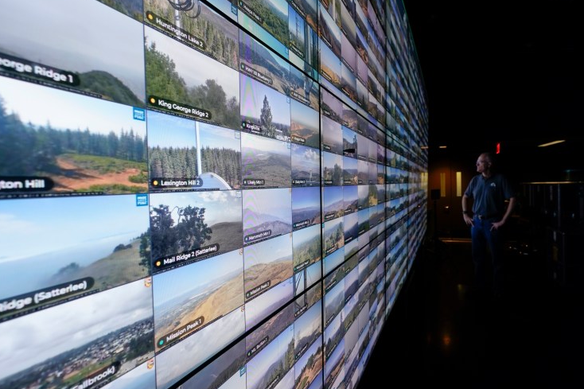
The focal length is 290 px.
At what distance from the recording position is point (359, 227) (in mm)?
2002

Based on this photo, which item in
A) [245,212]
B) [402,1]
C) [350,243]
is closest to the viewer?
[245,212]

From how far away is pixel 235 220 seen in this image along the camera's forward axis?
2.73 ft

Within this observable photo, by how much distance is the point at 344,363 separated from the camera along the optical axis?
5.70ft

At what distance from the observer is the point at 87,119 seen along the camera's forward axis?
0.50 metres

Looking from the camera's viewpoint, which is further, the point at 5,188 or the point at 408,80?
the point at 408,80

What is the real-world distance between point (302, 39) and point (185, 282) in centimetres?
105

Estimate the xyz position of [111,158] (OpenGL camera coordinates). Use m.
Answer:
(-0.33, 0.06, -0.54)

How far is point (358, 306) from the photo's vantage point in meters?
2.00

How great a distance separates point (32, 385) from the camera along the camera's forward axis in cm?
44

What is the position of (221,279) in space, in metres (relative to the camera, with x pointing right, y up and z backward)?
(-0.19, -0.23, -0.79)

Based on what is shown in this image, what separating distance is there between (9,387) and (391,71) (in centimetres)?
335

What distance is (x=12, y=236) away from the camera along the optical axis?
0.42 metres

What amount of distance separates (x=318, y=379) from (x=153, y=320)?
42.3 inches

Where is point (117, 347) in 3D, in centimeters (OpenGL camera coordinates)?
(-32, -28, -55)

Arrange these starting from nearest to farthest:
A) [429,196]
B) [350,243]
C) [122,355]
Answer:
[122,355]
[350,243]
[429,196]

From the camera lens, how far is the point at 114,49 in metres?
0.54

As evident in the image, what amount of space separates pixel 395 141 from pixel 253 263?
2.86 metres

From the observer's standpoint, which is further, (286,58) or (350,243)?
(350,243)

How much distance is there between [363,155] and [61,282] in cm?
190

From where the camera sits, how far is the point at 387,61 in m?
2.81

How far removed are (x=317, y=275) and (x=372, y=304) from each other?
1202 mm

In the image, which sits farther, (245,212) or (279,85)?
(279,85)
